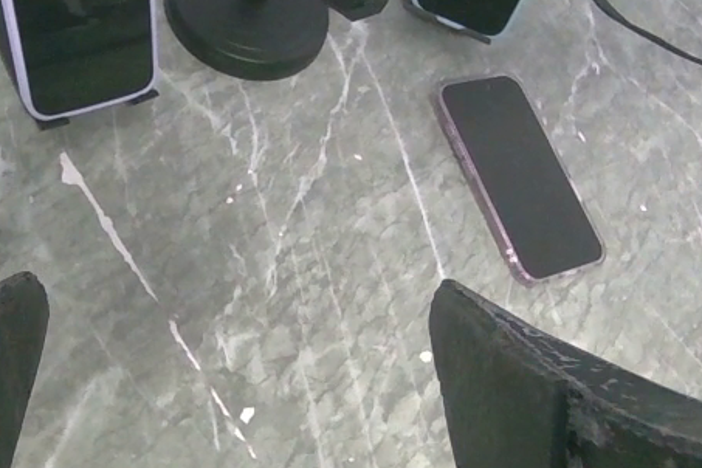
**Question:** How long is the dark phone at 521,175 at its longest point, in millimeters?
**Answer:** 146 mm

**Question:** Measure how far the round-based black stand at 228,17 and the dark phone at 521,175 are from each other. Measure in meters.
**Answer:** 0.221 m

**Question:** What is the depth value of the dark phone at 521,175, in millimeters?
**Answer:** 450 mm

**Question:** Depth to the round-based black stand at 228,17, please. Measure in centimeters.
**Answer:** 43.1 cm

